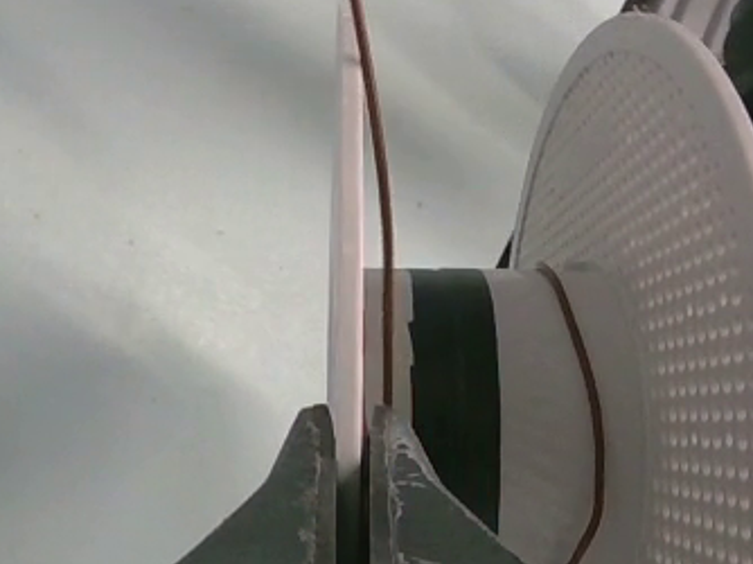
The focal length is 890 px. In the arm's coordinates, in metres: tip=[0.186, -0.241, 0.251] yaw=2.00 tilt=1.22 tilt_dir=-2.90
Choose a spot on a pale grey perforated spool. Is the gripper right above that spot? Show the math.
Pale grey perforated spool: pixel (648, 199)
Where the gripper would land: (87, 508)
Offset right in the image ≈ 0.068 m
Offset up in the image ≈ 0.051 m
Image right, in the arm's axes = (cos(yaw), sin(yaw)) = (cos(2.00), sin(2.00)) = (-0.416, 0.909)
Image up, in the arm's axes = (-sin(yaw), cos(yaw)) = (-0.909, -0.416)
Move = offset right × image right + offset up × image up = 0.068 × (-0.416, 0.909) + 0.051 × (-0.909, -0.416) = (-0.075, 0.041) m
Goal = tip + move = (0.186, -0.241) + (-0.075, 0.041) = (0.111, -0.200) m
Distance to move = √((-0.075)² + 0.041²) = 0.085 m
Lined up (within 0.02 m)? 0.085 ≥ 0.02, so no
